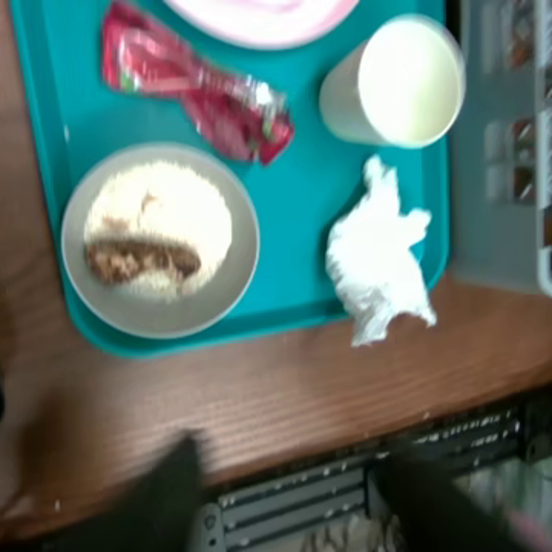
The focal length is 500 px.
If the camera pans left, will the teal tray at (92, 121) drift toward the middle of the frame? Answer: yes
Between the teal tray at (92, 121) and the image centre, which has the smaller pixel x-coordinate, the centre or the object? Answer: the object
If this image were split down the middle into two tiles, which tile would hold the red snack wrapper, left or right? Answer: left
